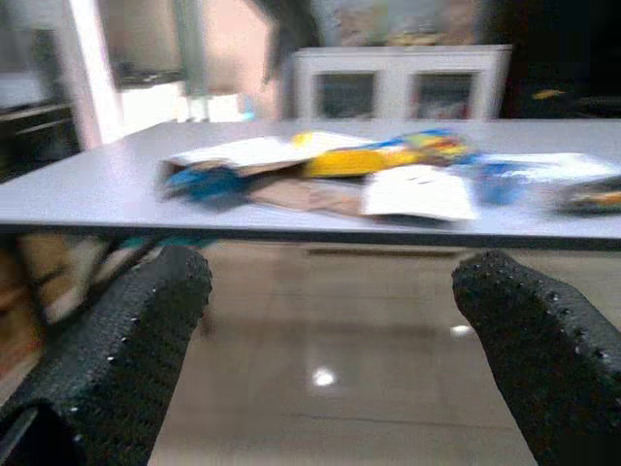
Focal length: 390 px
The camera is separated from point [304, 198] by 45.7 centimeters.
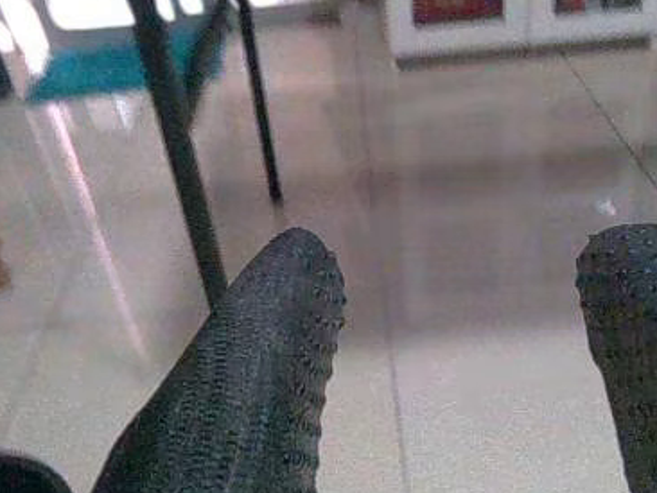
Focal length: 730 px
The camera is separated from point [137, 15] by 71.5 centimeters.
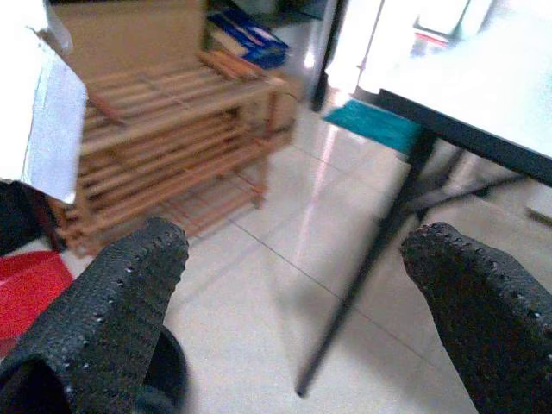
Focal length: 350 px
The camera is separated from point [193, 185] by 82.7 centimeters.
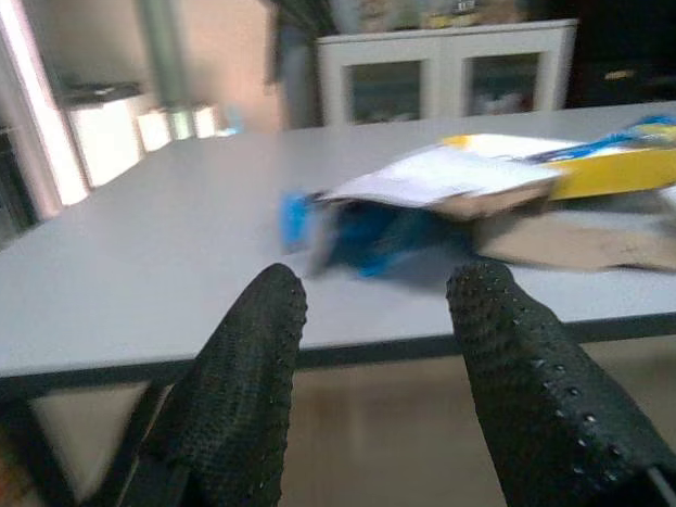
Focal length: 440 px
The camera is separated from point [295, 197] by 36.8 centimeters.
